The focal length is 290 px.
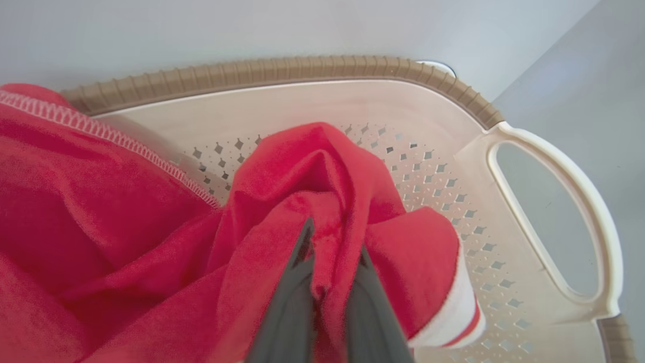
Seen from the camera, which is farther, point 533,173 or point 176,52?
point 533,173

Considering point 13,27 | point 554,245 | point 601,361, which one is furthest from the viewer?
point 554,245

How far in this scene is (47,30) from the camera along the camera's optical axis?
3.46 inches

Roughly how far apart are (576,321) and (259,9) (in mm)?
180

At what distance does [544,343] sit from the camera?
13.0 cm

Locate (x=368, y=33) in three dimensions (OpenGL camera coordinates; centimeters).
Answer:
(2.0, 6.5, -12.4)

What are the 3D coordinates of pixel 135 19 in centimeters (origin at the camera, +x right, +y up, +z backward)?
(-6.2, 5.3, -9.3)

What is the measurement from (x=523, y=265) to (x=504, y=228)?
1.9 centimetres

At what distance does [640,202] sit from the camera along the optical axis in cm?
37.2

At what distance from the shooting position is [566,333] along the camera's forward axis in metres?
0.122

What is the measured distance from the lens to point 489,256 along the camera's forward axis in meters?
0.149

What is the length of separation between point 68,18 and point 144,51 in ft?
0.077

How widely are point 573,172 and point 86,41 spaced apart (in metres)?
0.179

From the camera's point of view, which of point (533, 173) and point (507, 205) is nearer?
point (507, 205)

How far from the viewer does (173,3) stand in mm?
91

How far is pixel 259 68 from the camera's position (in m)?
0.124

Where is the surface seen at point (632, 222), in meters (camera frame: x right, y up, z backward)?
(0.409, -0.055, -0.358)

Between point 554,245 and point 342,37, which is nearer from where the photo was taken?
point 342,37

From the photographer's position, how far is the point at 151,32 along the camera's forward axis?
0.099m

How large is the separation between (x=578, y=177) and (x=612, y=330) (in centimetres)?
6.4

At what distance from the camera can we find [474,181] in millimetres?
148

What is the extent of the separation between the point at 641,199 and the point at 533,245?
1.382 feet

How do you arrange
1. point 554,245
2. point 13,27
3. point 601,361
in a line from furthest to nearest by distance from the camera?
point 554,245 > point 601,361 > point 13,27
